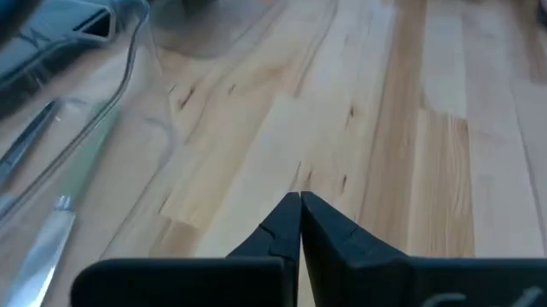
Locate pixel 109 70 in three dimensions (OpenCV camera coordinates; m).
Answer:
(-0.174, -0.088, 0.297)

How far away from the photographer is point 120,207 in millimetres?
202

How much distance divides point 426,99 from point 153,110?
26.1 centimetres

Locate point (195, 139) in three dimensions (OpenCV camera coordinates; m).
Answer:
(-0.067, -0.012, 0.241)

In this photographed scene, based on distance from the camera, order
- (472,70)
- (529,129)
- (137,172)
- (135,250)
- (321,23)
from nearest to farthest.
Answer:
(135,250), (137,172), (529,129), (472,70), (321,23)

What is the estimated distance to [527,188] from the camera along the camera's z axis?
0.693ft

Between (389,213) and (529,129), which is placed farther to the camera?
(529,129)

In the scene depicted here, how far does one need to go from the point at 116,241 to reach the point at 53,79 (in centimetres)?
20.9

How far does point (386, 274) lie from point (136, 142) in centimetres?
24.1

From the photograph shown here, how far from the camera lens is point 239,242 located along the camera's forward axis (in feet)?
0.616

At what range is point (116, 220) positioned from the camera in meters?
0.197

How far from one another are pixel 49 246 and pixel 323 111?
231mm

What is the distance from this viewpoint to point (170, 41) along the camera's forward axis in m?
0.329

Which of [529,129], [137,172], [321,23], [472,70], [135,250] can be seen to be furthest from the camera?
[321,23]

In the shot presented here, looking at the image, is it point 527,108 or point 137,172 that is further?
point 527,108

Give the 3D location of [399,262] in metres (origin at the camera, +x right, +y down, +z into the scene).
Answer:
(0.017, 0.015, 0.038)

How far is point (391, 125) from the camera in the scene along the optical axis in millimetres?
250

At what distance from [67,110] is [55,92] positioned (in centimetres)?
3.3

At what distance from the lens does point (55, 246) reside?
184 millimetres

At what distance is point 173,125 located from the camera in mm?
251

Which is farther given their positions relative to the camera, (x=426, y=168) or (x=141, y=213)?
(x=426, y=168)

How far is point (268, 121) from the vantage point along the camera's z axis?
0.254m

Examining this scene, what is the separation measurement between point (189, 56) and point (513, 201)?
325 millimetres
